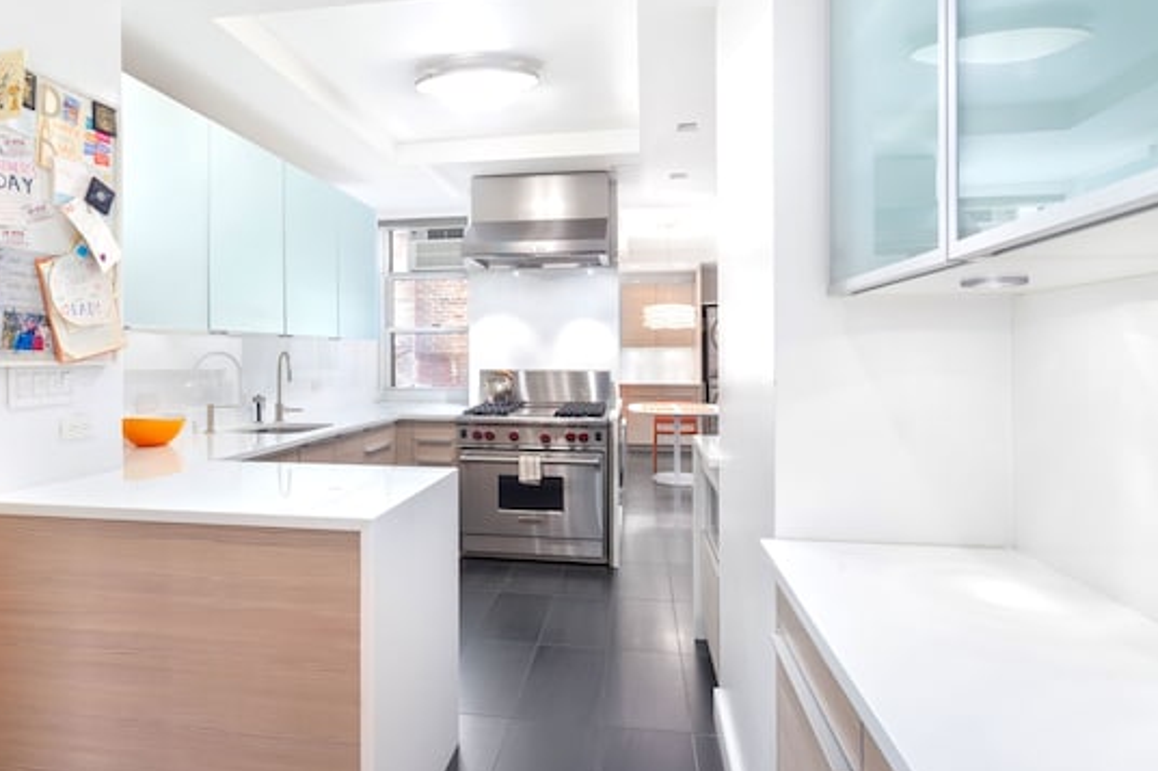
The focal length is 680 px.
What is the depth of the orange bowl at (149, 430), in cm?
271.3
